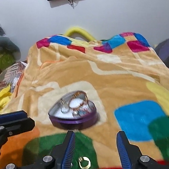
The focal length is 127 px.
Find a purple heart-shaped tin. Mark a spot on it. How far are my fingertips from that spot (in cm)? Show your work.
Where the fingertips would meet: at (95, 138), depth ≈ 12.9 cm
Purple heart-shaped tin: at (74, 117), depth ≈ 23.4 cm
Ahead = object depth - fingertip depth = 23.4 - 12.9 = 10.5 cm
Right of the fingertips ≈ -3.7 cm
Down from the fingertips ≈ -1.0 cm
Total distance = √(ahead² + right² + down²) = √(10.5² + (-3.7)² + (-1.0)²) = 11.2 cm
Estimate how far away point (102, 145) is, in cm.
20.2
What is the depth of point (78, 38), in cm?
137.3
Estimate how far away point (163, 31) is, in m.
1.172
